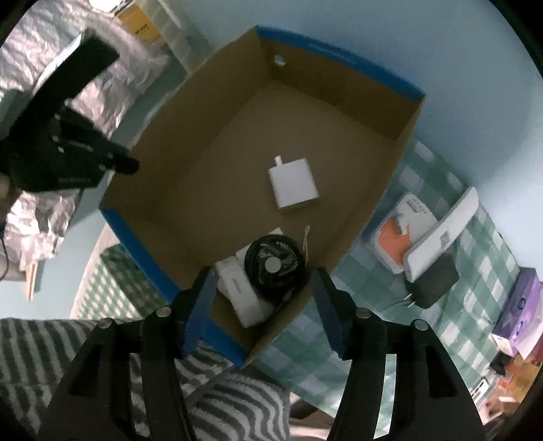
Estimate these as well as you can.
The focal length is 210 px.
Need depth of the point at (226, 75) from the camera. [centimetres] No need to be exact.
About 22 cm
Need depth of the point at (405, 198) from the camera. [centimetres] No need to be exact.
About 20 cm
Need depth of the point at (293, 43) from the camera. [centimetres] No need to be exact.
About 19 cm
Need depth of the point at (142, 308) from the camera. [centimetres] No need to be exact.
About 67 cm
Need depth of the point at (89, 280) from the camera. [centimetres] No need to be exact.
About 72 cm
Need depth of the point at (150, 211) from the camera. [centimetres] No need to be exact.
About 27 cm
